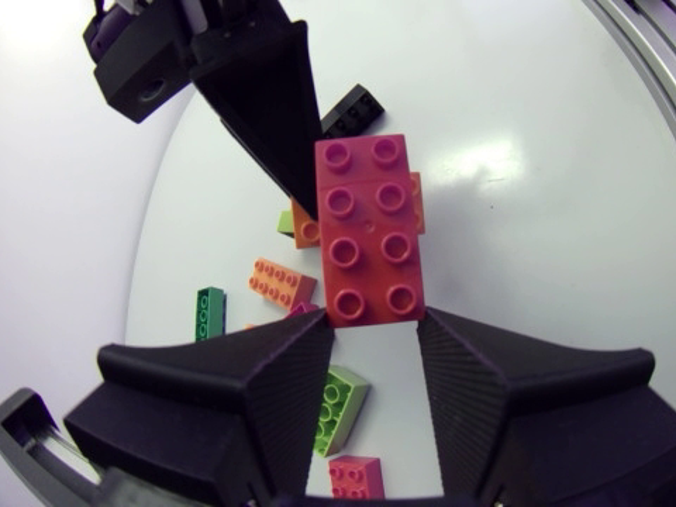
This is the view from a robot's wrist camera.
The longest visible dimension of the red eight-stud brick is 6 cm.
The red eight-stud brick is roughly 3 cm across.
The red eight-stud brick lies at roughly 10 cm from the camera.
